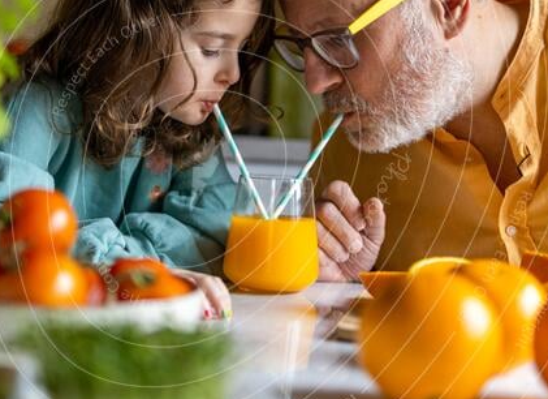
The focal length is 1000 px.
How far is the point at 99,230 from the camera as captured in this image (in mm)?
659

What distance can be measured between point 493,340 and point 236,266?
32 centimetres

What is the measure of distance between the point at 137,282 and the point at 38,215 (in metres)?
0.05

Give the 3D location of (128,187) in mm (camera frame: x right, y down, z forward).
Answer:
(-140, -12, 955)

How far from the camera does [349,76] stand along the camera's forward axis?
0.85 meters

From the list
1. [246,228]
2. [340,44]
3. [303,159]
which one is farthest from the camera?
[303,159]

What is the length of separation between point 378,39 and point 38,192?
530 mm

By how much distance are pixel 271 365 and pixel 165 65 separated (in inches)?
17.1

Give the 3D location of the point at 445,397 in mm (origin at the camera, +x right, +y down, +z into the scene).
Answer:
(65, 75, 384)

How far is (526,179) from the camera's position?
0.92m

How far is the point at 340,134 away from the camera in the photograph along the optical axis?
1.04 meters

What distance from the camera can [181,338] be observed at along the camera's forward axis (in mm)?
284

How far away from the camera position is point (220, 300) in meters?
0.52

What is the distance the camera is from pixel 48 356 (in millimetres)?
280

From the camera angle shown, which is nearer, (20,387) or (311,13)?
(20,387)

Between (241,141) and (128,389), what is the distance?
3.66ft

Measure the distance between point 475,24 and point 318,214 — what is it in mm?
239

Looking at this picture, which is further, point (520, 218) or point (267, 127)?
point (267, 127)

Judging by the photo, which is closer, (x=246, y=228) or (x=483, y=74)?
(x=246, y=228)

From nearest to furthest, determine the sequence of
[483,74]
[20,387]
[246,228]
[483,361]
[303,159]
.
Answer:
[20,387]
[483,361]
[246,228]
[483,74]
[303,159]

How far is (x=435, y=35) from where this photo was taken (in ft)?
2.96

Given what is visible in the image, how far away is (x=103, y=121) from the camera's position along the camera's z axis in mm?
908

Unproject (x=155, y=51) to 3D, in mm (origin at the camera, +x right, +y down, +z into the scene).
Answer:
(-96, -120, 806)
